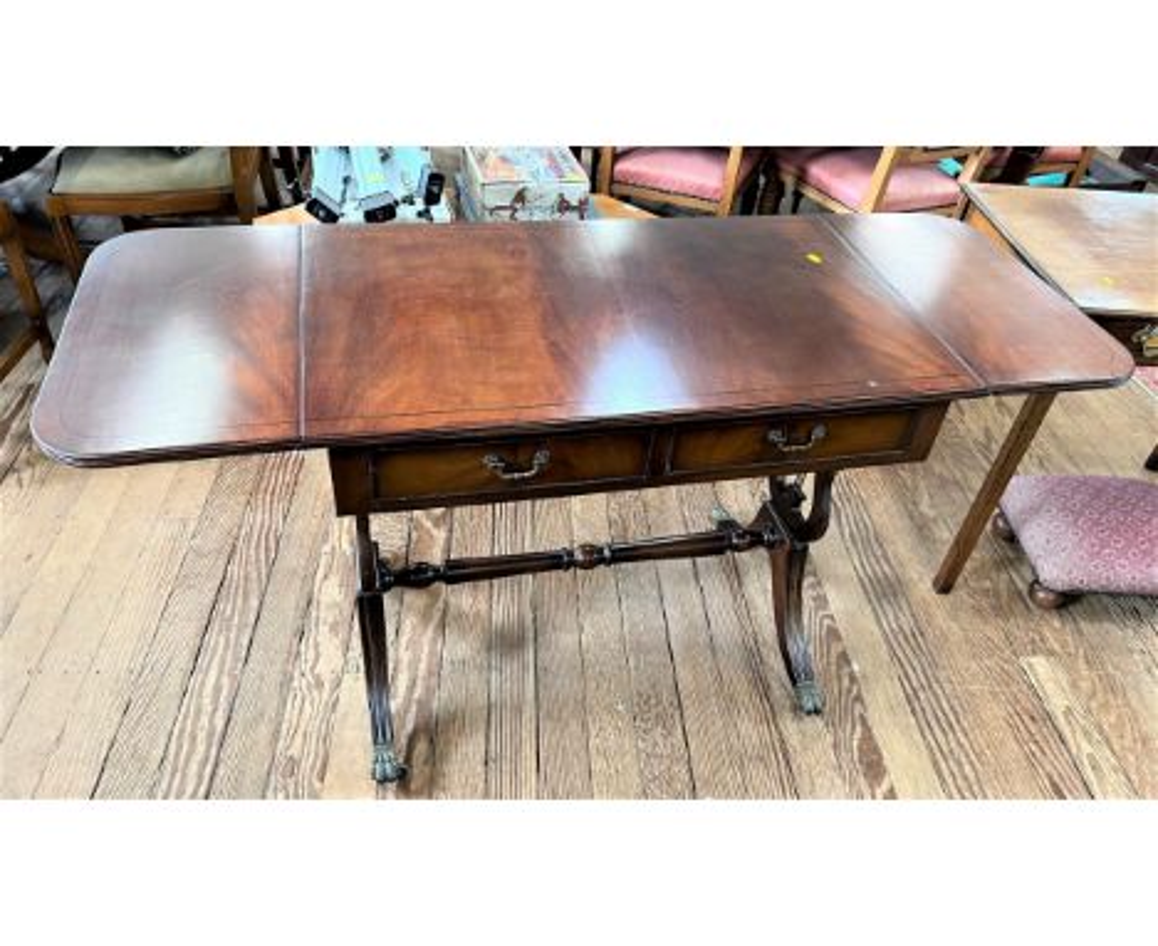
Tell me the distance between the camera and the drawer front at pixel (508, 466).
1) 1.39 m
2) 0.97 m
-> 1
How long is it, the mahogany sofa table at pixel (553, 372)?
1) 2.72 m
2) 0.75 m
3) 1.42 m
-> 3
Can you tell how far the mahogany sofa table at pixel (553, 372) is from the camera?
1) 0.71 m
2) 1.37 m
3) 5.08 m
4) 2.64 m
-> 2
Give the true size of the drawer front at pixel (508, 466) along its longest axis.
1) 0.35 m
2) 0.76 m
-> 1
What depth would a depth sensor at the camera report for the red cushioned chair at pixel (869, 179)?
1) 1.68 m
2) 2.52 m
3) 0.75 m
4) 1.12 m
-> 2
